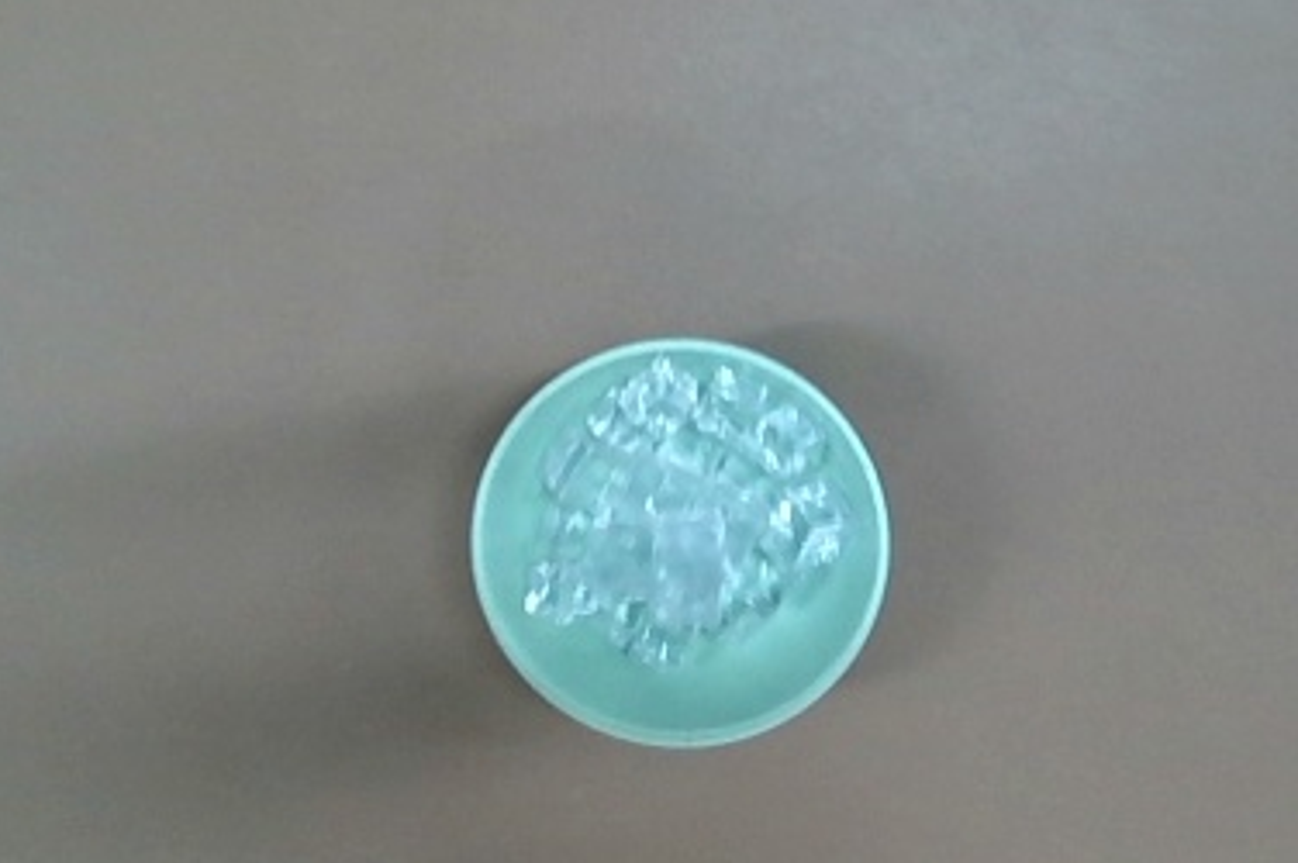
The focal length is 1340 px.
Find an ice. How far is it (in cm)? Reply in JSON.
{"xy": [678, 516], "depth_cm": 45.5}
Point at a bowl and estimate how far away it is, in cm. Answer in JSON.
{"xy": [840, 657], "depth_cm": 43.8}
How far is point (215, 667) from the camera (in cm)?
49.3
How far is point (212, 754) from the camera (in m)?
0.499
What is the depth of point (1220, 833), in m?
0.504
